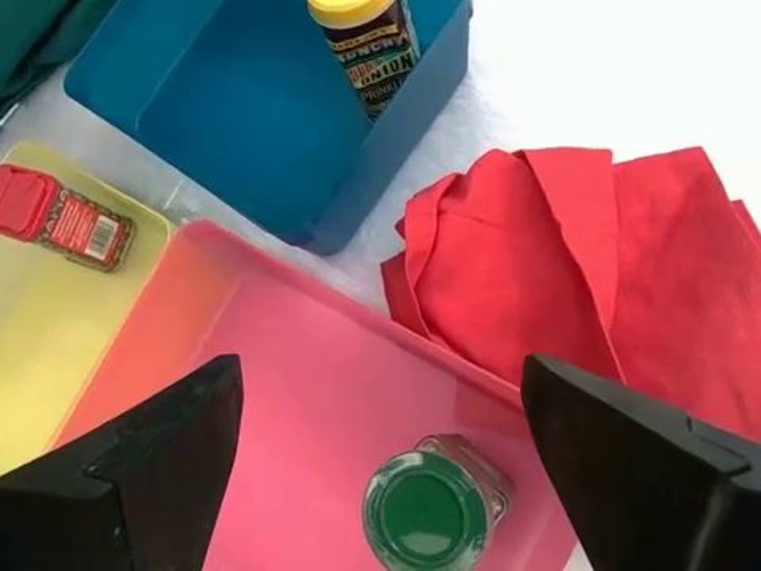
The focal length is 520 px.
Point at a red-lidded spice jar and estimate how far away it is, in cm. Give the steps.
Pixel: (32, 211)
Edge pixels: (44, 247), (66, 189)
Span in pixels = √((66 − 44)² + (247 − 189)²) = 62 px
Actual span ≈ 4.2 cm
Depth = focal length × actual span ÷ span in pixels = 520 × 4.2 ÷ 62 = 35.2 cm
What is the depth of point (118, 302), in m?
0.399
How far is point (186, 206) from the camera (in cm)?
40.3
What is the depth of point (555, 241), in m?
0.259
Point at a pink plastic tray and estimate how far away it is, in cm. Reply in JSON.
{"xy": [355, 389], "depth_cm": 31.3}
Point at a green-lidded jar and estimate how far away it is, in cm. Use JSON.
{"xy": [441, 492], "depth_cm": 17.8}
